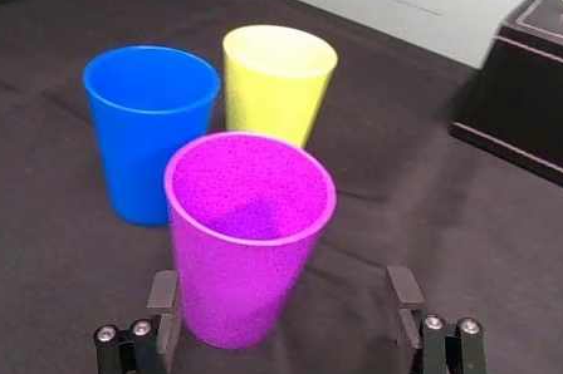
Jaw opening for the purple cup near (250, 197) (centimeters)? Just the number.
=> 5.7
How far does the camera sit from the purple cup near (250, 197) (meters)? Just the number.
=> 0.232
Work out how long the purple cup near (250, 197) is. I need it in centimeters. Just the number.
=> 8.7
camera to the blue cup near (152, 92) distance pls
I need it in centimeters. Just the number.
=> 27.6
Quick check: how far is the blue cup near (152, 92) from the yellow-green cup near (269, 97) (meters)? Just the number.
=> 0.066
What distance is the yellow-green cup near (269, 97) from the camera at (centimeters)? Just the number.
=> 26.4
